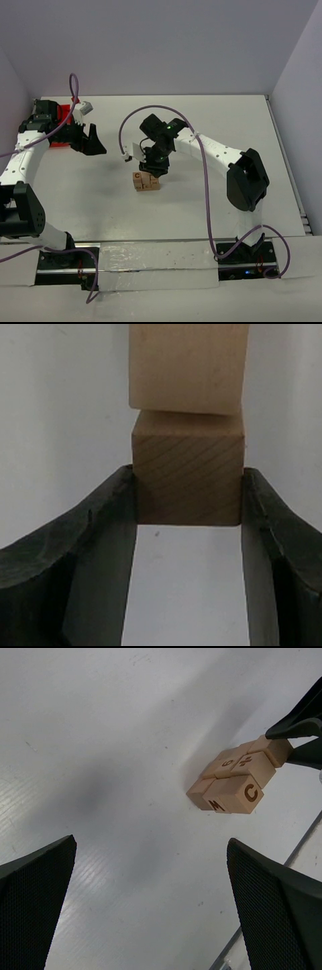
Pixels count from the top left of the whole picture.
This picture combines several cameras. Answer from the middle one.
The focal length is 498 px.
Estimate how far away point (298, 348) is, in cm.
23.0
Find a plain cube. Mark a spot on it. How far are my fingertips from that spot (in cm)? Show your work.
Where the fingertips would meet: at (189, 477), depth ≈ 14.9 cm
Plain cube: at (187, 471), depth ≈ 13.4 cm
Ahead = object depth - fingertip depth = 13.4 - 14.9 = -1.5 cm
Right of the fingertips ≈ 0.0 cm
Down from the fingertips ≈ -0.4 cm
Distance = √(ahead² + right² + down²) = √((-1.5)² + 0.0² + (-0.4)²) = 1.6 cm
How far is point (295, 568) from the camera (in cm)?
7.5
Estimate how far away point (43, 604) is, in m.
0.07
